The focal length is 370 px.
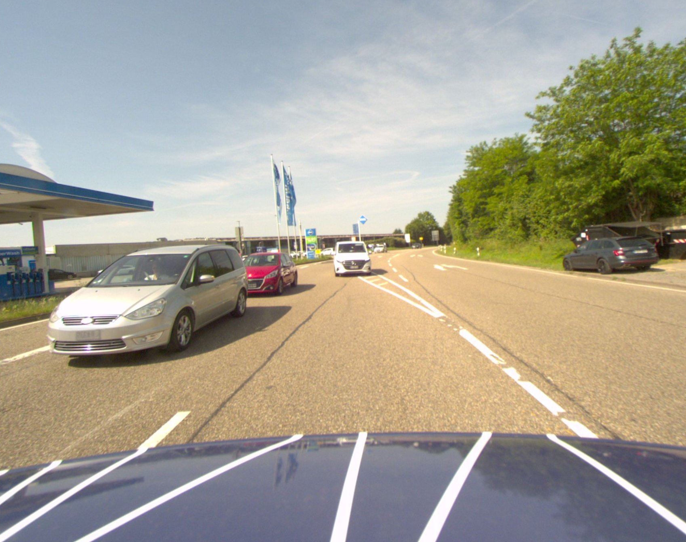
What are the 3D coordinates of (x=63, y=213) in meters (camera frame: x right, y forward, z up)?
(-17.67, 24.19, 3.69)

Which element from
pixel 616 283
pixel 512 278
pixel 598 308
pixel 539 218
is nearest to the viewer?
pixel 598 308

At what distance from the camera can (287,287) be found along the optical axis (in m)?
13.6

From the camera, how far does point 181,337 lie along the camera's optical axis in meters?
6.04

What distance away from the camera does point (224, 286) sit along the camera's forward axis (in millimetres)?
7798

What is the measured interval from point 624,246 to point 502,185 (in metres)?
25.4

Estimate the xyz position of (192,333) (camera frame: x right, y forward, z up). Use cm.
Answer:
(-251, 643, -103)

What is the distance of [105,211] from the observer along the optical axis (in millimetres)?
24742

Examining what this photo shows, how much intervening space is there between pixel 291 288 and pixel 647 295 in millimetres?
11834

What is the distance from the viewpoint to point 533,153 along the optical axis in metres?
35.7

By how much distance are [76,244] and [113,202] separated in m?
35.9

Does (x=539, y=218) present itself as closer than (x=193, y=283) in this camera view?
No

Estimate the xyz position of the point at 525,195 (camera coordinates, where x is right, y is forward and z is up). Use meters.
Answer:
(14.68, 28.32, 6.08)

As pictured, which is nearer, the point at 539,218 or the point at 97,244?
the point at 539,218

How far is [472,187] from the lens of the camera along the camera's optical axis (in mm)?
39191

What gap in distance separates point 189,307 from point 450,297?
7.41 meters

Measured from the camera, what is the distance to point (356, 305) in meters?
10.5

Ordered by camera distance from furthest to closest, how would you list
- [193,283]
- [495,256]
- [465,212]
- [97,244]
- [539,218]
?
[97,244]
[465,212]
[495,256]
[539,218]
[193,283]

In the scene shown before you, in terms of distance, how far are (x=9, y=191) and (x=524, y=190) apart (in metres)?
31.5

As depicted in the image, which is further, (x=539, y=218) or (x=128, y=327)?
(x=539, y=218)

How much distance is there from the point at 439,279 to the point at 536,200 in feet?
55.0

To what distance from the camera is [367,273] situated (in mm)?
20204

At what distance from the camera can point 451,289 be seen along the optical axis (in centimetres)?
1272
